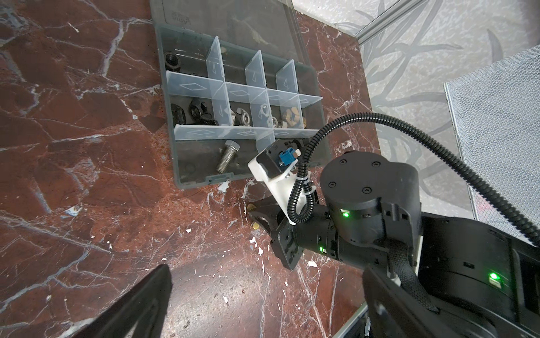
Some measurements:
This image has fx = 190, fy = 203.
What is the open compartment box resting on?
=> A reddish-brown marbled surface
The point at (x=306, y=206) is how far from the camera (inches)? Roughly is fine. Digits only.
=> 9
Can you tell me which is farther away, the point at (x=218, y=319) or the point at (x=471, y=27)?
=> point at (x=471, y=27)
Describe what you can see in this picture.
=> A black robot arm with green lights reaches over a reddish-brown marbled surface, next to an open plastic compartment box holding small hardware parts.
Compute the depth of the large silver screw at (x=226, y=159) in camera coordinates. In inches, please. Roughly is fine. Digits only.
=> 12
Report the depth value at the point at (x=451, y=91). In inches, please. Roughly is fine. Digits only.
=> 17
